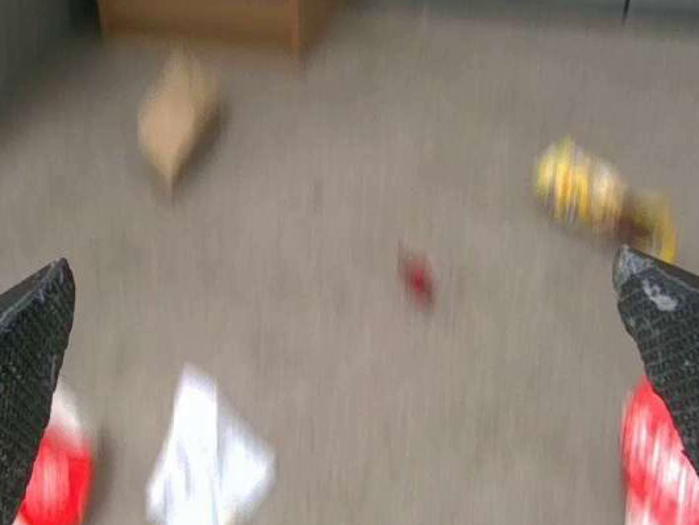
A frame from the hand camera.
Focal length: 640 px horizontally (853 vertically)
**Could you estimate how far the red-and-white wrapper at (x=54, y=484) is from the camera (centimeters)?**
That's 45.7 cm.

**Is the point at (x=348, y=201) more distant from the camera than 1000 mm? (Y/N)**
N

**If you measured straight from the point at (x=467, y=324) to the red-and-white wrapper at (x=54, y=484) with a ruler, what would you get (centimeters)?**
It's about 36.1 cm.

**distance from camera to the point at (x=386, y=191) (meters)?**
Its depth is about 0.756 m.

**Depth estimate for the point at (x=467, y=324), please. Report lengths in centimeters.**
That's 58.9 cm.

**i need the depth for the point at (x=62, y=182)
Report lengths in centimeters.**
Around 80.8 cm.

